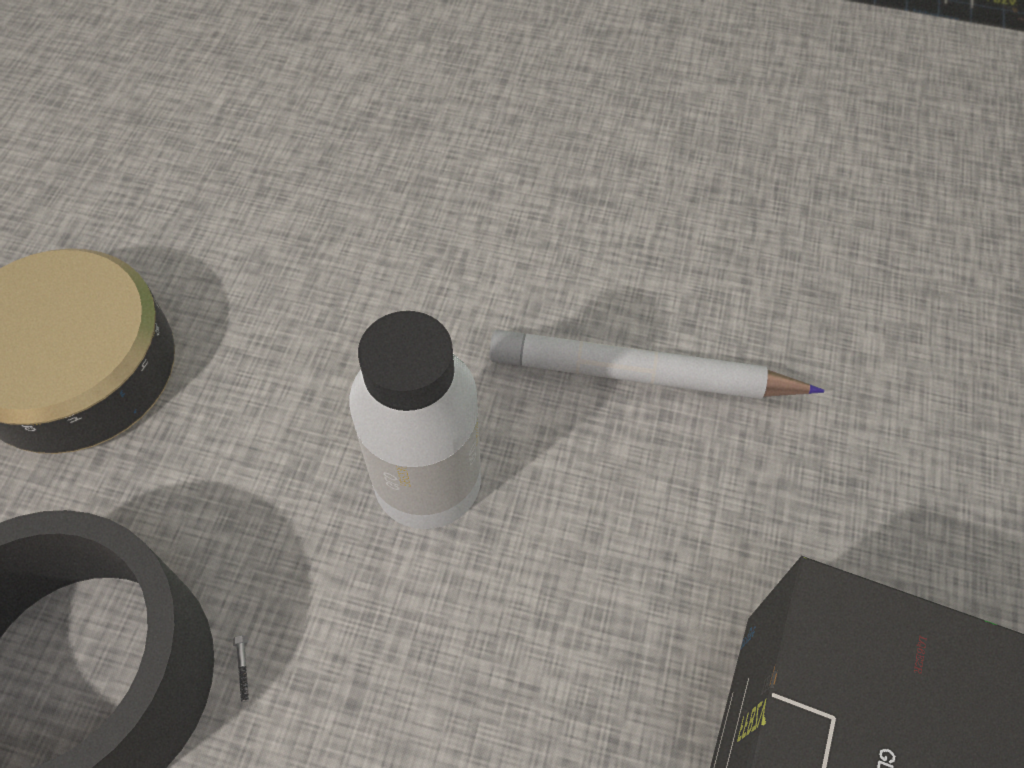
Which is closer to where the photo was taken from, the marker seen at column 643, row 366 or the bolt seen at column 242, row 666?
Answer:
the bolt
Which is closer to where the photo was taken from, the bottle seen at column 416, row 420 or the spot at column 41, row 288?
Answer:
the bottle seen at column 416, row 420
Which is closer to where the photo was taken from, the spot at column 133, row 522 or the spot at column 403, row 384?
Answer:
the spot at column 403, row 384
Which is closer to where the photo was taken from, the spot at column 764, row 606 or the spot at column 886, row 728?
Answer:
the spot at column 886, row 728
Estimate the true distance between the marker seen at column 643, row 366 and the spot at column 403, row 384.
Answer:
roughly 13.8 cm
